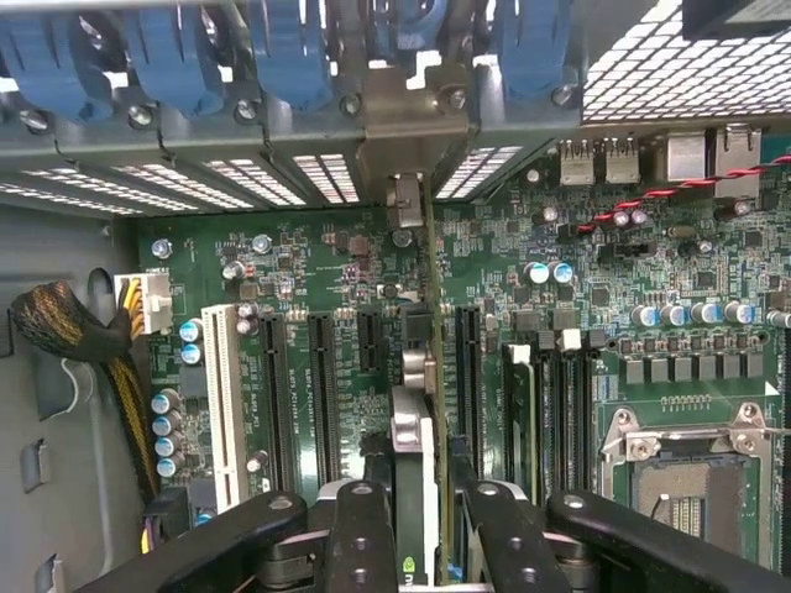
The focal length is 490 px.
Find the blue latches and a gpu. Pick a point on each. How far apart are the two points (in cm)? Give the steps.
Blue latches: at (291, 56), depth ≈ 7.9 cm
Gpu: at (418, 426), depth ≈ 13.3 cm
Gap in the image plane ≈ 7.8 cm
Depth gap = 13.3 − 7.9 = 5.4 cm
Straight-line distance = √(gap in the image plane² + depth gap²) = √(7.8² + 5.4²) = 9.5 cm
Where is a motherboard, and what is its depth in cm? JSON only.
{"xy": [345, 264], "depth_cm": 20.4}
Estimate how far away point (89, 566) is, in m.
0.17
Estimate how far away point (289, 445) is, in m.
0.21
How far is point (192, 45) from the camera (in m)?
0.08
